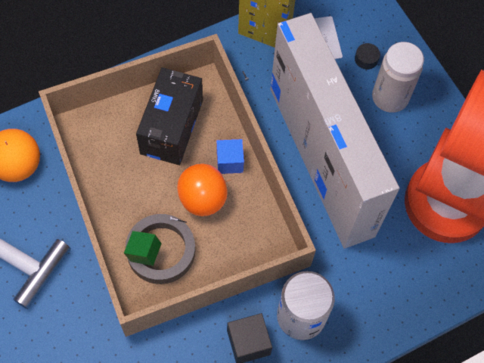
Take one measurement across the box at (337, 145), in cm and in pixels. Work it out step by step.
Physical size: about 34.5 cm
Opposite edges: (281, 23), (377, 231)
Size in the image = sqrt((377 - 281)^2 + (231 - 23)^2) = 229 px
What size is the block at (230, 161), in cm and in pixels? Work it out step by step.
Physical size: about 5.2 cm
Opposite edges: (229, 140), (231, 173)
Size in the image = sqrt((231 - 229)^2 + (173 - 140)^2) = 33 px
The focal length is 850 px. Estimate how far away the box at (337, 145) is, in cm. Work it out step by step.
Distance = focal length * physical size / size in the image = 850 * 34.5 / 229 = 128.1 cm
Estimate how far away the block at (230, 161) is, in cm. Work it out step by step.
Distance = focal length * physical size / size in the image = 850 * 5.2 / 33 = 133.9 cm
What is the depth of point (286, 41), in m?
1.242
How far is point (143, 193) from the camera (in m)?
1.346
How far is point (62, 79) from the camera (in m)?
2.217
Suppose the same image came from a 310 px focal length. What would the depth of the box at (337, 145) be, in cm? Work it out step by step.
Distance = focal length * physical size / size in the image = 310 * 34.5 / 229 = 46.7 cm
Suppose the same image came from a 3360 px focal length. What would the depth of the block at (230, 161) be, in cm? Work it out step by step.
Distance = focal length * physical size / size in the image = 3360 * 5.2 / 33 = 529.5 cm
